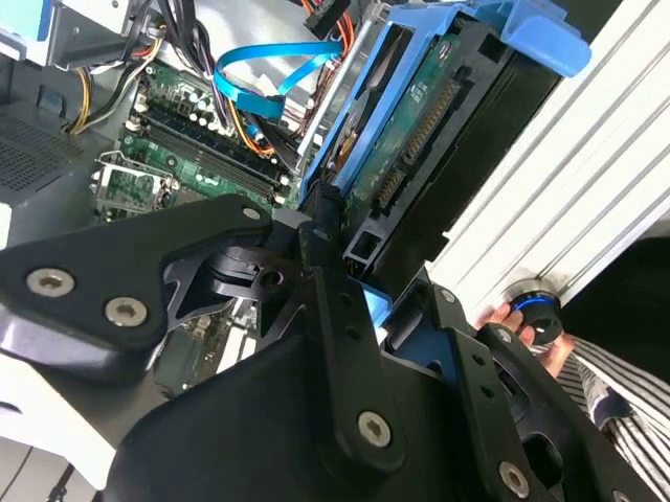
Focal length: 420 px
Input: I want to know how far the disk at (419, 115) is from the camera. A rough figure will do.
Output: About 0.11 metres
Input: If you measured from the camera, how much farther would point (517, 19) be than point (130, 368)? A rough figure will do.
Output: About 0.03 metres
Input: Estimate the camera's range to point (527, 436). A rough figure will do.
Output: About 0.10 metres
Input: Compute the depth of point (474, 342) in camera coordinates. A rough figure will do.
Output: About 0.10 metres
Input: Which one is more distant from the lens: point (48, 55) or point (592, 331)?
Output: Point (592, 331)
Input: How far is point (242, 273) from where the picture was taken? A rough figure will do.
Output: About 0.11 metres
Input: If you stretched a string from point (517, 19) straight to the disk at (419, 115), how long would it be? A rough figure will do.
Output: About 0.03 metres
